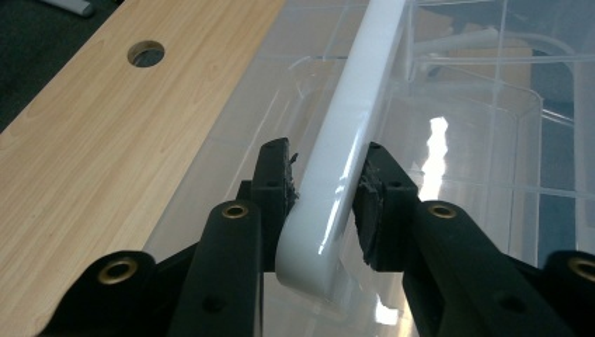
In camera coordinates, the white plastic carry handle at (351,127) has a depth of 9.9 centimetres.
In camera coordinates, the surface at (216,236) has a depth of 6.8 centimetres.
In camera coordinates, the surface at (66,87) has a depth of 38.4 centimetres.
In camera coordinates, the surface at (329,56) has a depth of 42.8 centimetres.
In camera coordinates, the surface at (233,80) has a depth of 40.3 centimetres.
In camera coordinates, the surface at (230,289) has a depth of 5.3 centimetres.
